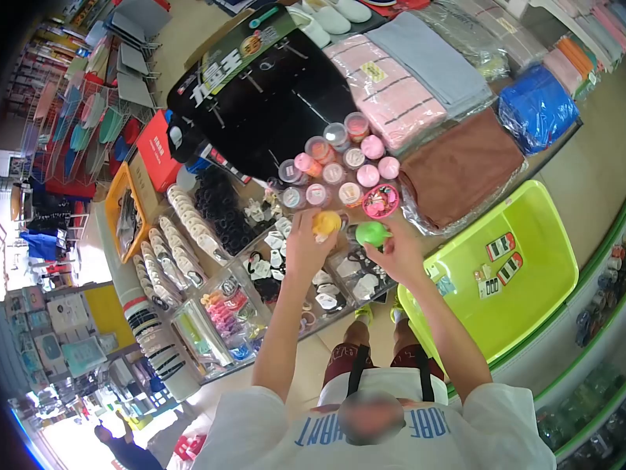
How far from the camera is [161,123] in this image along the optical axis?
2.386 feet

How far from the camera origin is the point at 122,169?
824 mm

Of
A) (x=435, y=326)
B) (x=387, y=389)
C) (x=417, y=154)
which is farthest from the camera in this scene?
(x=417, y=154)

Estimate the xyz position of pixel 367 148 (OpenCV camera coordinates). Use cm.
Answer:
(12.0, -19.7, 51.2)

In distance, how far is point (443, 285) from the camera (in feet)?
2.57

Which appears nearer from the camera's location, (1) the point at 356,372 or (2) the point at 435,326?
(2) the point at 435,326

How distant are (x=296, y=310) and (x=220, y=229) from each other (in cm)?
40.6

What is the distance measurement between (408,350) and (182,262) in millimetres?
836

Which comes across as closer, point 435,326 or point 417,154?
point 435,326

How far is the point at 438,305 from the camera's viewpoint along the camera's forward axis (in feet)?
1.22

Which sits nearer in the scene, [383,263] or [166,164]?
[383,263]

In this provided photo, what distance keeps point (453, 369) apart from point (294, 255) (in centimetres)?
36.4

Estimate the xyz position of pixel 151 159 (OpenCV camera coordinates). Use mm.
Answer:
(-632, -285, 746)

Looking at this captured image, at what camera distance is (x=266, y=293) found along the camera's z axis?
27.00 inches

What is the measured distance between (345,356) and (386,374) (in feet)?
0.51

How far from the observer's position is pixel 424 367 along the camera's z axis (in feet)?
1.75

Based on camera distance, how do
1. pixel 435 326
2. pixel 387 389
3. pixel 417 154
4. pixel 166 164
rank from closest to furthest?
pixel 435 326, pixel 387 389, pixel 417 154, pixel 166 164

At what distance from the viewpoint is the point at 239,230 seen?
66.7cm

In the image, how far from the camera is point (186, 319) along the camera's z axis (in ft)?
2.70

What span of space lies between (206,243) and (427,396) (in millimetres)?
761

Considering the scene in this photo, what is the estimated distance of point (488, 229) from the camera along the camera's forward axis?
95.1 centimetres

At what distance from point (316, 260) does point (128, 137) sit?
271.1 centimetres

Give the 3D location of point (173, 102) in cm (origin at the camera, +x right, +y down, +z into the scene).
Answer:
(-41.7, -37.6, 53.6)
